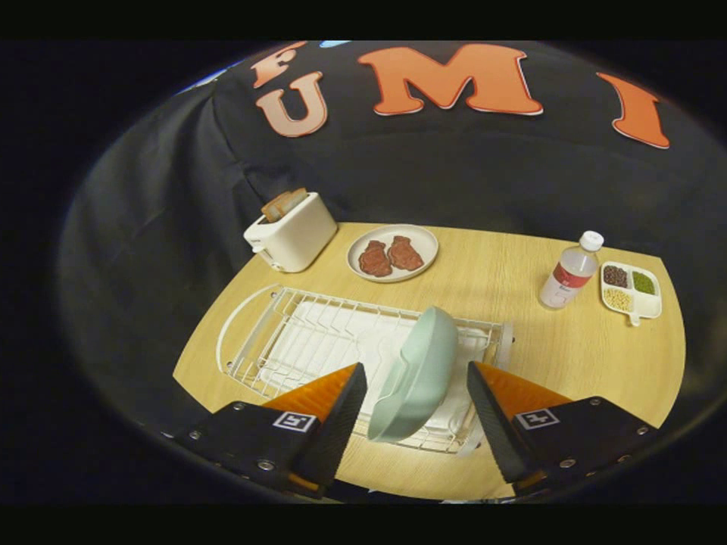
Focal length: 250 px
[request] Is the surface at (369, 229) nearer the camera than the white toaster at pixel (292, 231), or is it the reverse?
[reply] The white toaster at pixel (292, 231).
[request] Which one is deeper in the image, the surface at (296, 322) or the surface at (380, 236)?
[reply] The surface at (380, 236).
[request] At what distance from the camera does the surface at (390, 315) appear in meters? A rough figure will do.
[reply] Around 0.42 meters.
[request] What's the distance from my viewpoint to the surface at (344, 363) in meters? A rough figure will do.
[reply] Around 0.39 meters.
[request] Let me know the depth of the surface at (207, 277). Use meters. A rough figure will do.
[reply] Around 0.92 meters.
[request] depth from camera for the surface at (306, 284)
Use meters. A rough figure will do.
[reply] Around 0.56 meters.
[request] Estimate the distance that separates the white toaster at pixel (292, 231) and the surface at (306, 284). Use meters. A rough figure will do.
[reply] Around 0.14 meters.
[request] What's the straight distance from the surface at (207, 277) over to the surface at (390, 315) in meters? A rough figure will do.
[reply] Around 0.88 meters.
